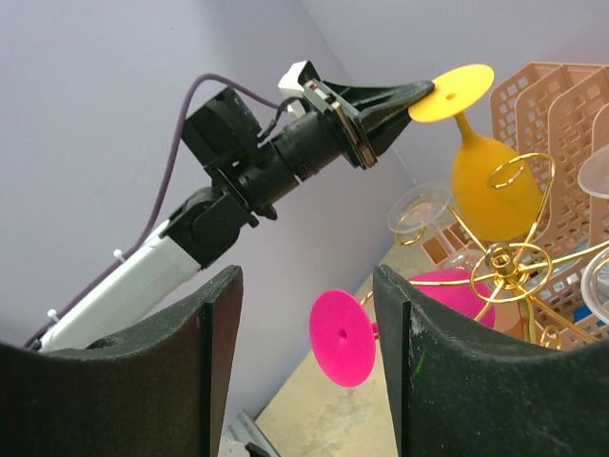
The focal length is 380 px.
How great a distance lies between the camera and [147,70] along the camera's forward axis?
28.35 inches

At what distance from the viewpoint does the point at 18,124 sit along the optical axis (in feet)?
2.074

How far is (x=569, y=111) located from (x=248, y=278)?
646mm

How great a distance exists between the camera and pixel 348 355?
0.284 metres

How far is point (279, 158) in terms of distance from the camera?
36.9 cm

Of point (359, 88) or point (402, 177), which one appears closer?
point (359, 88)

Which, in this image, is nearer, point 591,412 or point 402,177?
point 591,412

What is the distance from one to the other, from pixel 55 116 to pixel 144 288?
0.482 meters

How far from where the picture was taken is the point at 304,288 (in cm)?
89.9

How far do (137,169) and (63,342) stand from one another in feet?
1.423

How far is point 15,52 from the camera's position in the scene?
0.628 m

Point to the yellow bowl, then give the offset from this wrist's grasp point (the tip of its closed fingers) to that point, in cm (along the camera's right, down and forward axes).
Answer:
(489, 186), offset (17.1, -6.1, 20.4)

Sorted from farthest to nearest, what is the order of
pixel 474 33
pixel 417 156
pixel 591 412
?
pixel 417 156 > pixel 474 33 > pixel 591 412

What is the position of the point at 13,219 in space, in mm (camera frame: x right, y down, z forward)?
(-509, -24, 632)

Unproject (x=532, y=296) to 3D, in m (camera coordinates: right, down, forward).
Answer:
(0.148, 0.042, 0.247)

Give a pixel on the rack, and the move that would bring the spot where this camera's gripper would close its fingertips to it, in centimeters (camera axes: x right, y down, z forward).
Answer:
(510, 268), offset (14.3, 0.9, 11.3)

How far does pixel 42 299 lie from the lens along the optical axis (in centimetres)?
65.7

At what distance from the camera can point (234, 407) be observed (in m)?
0.829

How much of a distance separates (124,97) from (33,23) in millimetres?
174
